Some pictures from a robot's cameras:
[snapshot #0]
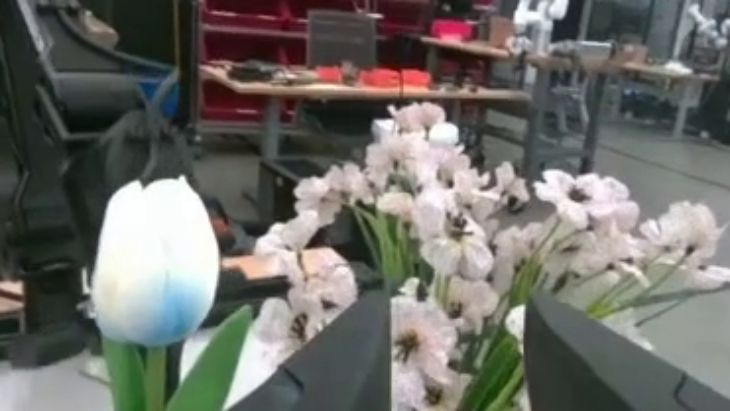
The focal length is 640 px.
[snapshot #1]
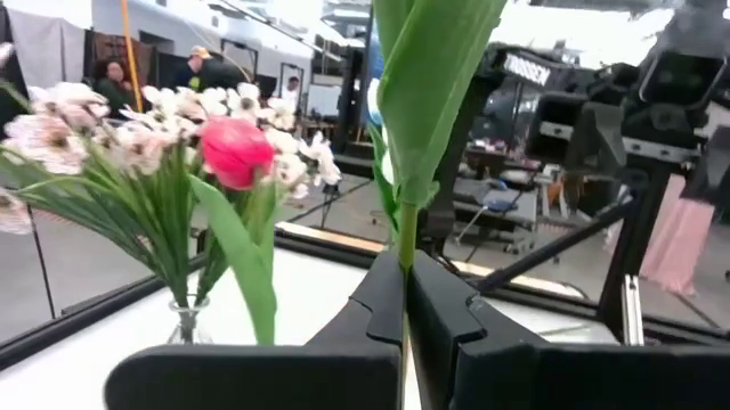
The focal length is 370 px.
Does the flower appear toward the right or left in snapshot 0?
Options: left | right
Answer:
left
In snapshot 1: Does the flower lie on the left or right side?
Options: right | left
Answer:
left
